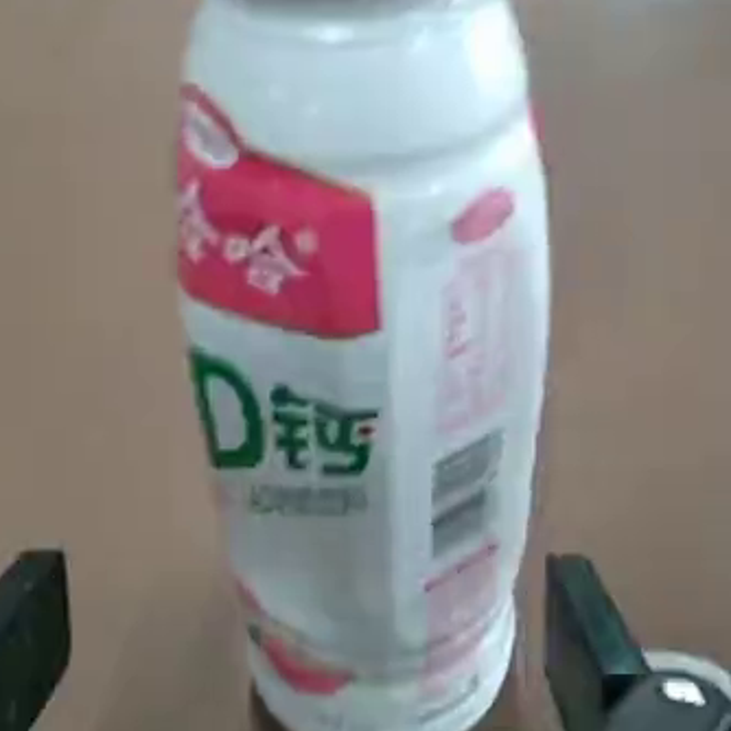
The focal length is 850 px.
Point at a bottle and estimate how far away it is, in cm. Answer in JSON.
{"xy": [364, 198], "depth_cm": 10.4}
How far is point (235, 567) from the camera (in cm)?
17.1
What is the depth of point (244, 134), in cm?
10.6
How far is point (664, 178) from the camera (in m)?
0.38
